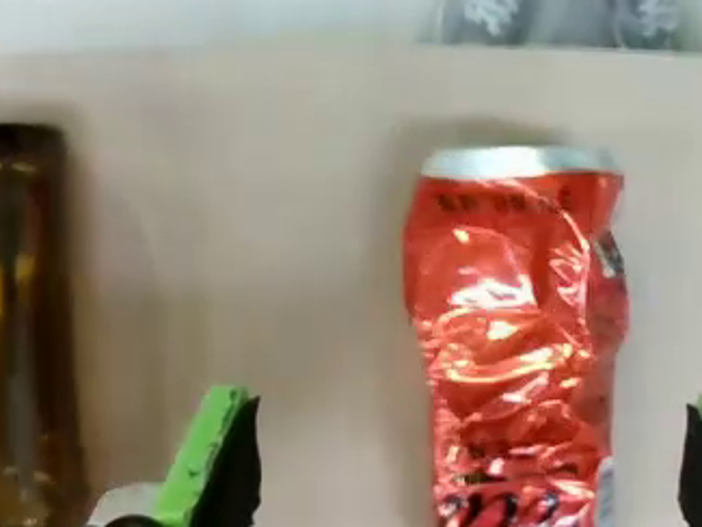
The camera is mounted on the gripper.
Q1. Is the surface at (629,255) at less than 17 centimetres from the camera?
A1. No

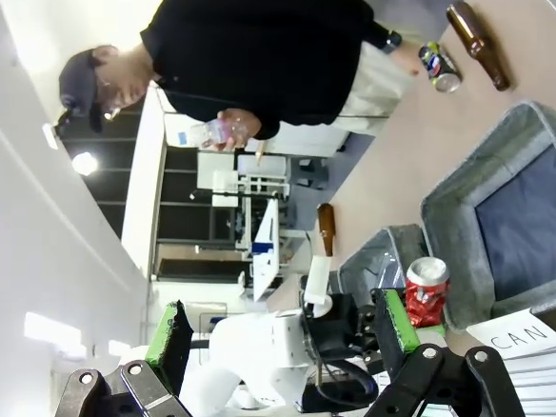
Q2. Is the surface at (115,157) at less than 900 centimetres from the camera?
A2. Yes

